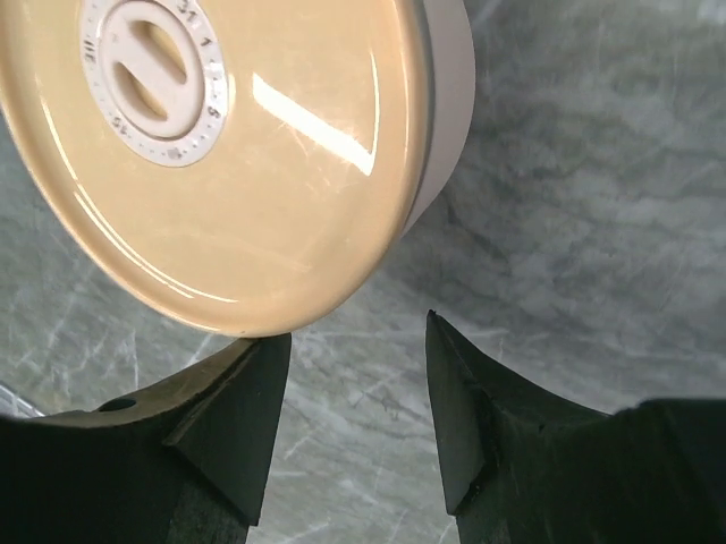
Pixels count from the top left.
Q1. depth from camera for the pale orange-lidded tin located at column 216, row 147
A1. It's 0.099 m away.

Q2. depth from camera for the point at column 67, row 306
A2. It's 0.279 m away.

Q3. depth from camera for the point at column 453, row 430
A3. It's 0.096 m away.

Q4. depth from camera for the point at column 142, row 346
A4. It's 0.266 m away.

Q5. depth from camera for the point at column 143, row 510
A5. It's 0.061 m away.

Q6. depth from camera for the point at column 197, row 45
A6. It's 0.091 m away.

Q7. What distance is the point at column 687, row 367 from the camera at?
A7. The depth is 0.150 m.

Q8. Along the viewing direction, how far away is the point at column 213, row 527?
A8. About 0.082 m.

